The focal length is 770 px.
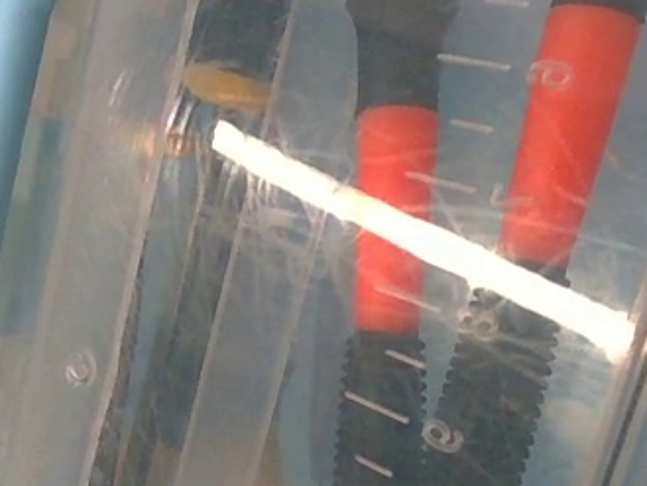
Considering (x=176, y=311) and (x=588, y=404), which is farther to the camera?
(x=176, y=311)

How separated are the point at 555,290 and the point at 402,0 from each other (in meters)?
0.04

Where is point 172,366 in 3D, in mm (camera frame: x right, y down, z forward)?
(-24, 19, 120)

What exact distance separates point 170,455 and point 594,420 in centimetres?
6.4

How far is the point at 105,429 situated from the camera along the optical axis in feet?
0.39

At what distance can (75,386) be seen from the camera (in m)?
0.12

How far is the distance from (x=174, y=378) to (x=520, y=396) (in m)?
0.05

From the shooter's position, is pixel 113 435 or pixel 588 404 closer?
pixel 588 404

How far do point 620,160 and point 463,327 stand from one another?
3.0cm

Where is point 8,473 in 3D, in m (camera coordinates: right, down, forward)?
(-0.051, 0.037, 0.122)

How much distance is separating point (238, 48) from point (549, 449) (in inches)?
2.81

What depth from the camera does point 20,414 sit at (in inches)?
4.81

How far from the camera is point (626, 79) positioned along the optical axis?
0.10 meters

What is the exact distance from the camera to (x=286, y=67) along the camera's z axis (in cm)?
11.5

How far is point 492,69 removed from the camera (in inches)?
4.11

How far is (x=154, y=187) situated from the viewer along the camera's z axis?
11.9 centimetres

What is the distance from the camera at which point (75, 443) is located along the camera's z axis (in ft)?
0.40

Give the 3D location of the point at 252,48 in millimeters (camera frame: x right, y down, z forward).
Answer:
(-10, -28, 115)

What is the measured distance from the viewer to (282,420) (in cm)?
11.5

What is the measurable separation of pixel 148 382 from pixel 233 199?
3.2cm
